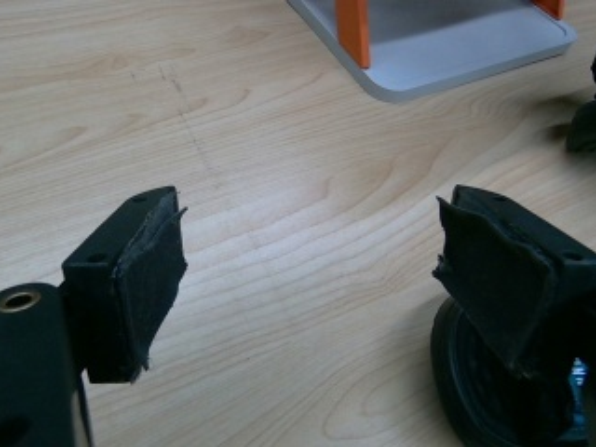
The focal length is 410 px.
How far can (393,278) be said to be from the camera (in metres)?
0.234

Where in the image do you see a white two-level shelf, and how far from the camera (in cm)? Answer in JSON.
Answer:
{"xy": [449, 56], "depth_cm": 35.0}

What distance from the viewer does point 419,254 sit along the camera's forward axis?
0.806 ft

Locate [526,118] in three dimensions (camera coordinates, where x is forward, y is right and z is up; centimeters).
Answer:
(33.4, 18.7, 8.6)

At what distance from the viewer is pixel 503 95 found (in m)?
0.345

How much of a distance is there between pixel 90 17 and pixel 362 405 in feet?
1.130

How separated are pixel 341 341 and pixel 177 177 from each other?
5.40 inches

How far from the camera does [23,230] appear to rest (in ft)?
0.701

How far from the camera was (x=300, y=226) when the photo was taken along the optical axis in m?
0.243

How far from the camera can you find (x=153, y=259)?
8.7 centimetres

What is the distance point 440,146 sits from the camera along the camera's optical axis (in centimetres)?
30.0

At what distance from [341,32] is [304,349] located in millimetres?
248

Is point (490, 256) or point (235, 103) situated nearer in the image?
point (490, 256)

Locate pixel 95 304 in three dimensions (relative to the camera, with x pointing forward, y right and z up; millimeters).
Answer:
(72, -37, -15)

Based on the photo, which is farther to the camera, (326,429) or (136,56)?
(136,56)

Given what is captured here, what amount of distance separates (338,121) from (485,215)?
0.217m

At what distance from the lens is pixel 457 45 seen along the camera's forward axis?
36.0cm

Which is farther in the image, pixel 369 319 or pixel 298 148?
pixel 298 148
